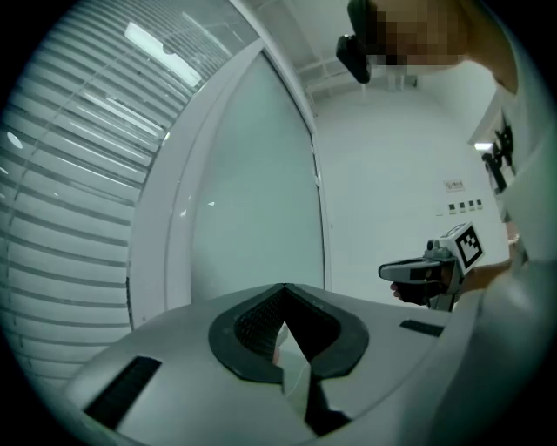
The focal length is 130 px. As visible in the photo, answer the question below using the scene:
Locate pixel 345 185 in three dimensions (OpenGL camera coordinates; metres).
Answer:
(0.649, 0.357, -1.182)

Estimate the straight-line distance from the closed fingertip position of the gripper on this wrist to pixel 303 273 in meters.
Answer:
0.527

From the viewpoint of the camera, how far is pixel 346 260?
102.3cm

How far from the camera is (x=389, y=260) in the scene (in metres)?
0.868

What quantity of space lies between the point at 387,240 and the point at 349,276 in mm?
442

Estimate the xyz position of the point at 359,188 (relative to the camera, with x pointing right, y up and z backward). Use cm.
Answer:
(76.9, 32.1, -111.1)

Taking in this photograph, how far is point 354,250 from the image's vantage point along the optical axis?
1017 millimetres

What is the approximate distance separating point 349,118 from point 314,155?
0.947 m

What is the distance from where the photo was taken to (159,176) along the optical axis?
0.373 ft

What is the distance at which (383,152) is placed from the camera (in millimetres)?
1053

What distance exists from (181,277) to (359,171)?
58.62 inches

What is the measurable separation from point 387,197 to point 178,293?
4.663 feet

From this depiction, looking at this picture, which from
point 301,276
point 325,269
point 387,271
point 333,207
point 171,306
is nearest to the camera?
point 171,306

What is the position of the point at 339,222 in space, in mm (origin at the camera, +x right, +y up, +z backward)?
(555, -1, -1129)

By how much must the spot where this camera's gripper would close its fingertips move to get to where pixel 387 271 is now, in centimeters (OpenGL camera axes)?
(18.8, -3.5, -7.8)

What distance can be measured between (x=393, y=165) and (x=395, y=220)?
0.569 metres

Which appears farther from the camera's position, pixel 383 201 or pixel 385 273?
pixel 383 201

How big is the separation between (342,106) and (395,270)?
7.512ft

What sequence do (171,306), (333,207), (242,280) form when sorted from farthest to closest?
(333,207)
(242,280)
(171,306)

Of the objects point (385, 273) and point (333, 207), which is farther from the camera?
point (333, 207)

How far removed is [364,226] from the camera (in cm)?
102.6

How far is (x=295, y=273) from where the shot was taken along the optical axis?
0.517 metres

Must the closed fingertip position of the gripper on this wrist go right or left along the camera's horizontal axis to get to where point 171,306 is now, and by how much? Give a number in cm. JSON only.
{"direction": "left", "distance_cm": 12.6}

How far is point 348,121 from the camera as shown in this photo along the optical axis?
1.329 m

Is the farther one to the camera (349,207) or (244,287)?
(349,207)

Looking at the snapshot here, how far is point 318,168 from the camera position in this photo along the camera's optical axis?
1.097 metres

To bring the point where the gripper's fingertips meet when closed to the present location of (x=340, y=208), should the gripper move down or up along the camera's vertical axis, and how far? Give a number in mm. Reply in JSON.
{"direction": "up", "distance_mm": 182}
